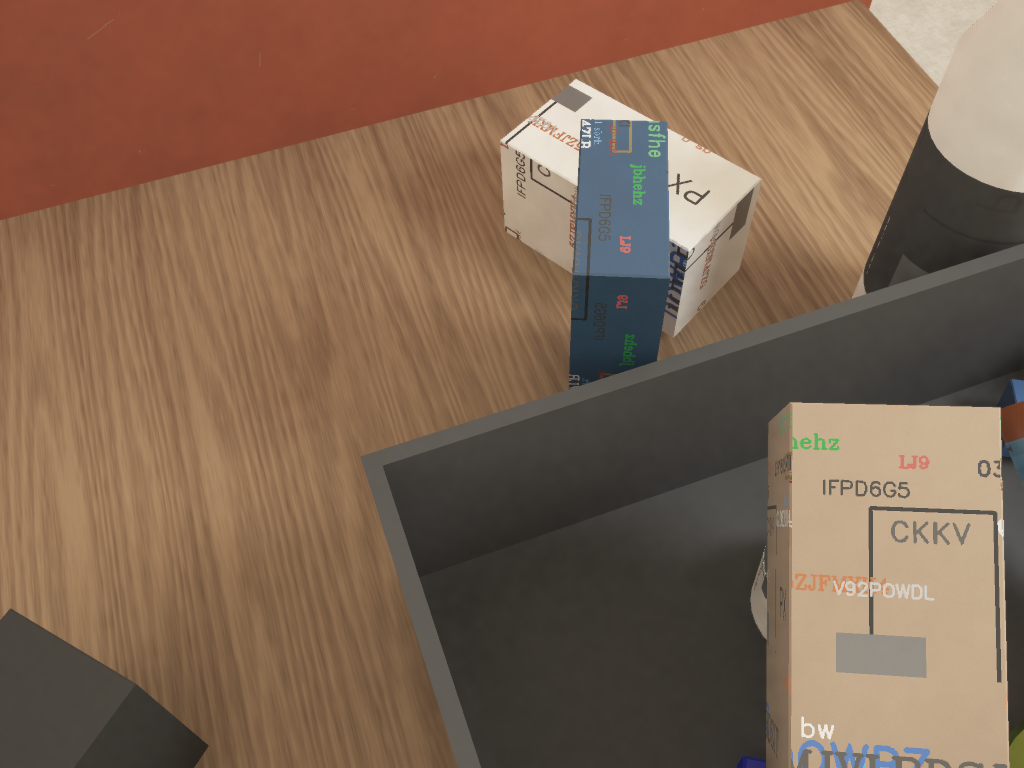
Width across the box at <619, 248>, please.
The estimated width of the box at <619, 248> is 3.7 centimeters.

Tell me how far into the scene the box at <619, 248> sits, measured from the camera.
The depth at the box at <619, 248> is 38.6 centimeters.

What's the end-to-end length of the box at <619, 248>?
The overall length of the box at <619, 248> works out to 10.9 centimeters.

